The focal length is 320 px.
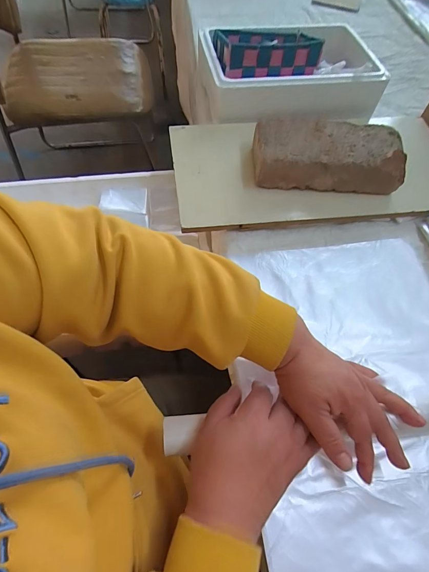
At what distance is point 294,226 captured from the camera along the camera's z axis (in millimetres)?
497

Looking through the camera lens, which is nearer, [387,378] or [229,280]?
[229,280]

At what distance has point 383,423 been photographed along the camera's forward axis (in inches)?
12.28

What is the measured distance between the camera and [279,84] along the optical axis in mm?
559

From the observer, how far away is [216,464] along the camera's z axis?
0.267 metres

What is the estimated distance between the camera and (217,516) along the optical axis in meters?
0.243

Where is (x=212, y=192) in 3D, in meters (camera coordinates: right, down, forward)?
(-0.003, -0.148, 0.518)

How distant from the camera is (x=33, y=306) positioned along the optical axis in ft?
0.774

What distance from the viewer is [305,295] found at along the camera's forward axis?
1.453 feet

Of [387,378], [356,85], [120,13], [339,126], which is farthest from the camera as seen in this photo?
[120,13]

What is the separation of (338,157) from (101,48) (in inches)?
38.71

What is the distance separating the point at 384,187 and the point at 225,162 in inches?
9.92

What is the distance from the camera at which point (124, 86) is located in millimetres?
990

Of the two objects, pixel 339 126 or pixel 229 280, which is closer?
pixel 229 280

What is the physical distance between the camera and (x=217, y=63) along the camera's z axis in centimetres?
57.2

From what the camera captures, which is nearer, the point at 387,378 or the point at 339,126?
the point at 387,378

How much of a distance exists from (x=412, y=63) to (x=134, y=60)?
818 mm

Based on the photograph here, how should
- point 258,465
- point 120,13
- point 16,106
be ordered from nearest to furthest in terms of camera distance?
1. point 258,465
2. point 16,106
3. point 120,13

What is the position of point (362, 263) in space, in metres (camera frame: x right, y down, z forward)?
(0.219, -0.031, 0.470)

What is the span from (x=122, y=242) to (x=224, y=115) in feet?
1.457

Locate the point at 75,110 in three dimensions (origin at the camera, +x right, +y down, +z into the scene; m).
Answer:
(-0.399, -0.499, 0.935)

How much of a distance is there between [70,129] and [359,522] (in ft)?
5.255

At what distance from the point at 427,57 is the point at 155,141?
3.309 feet
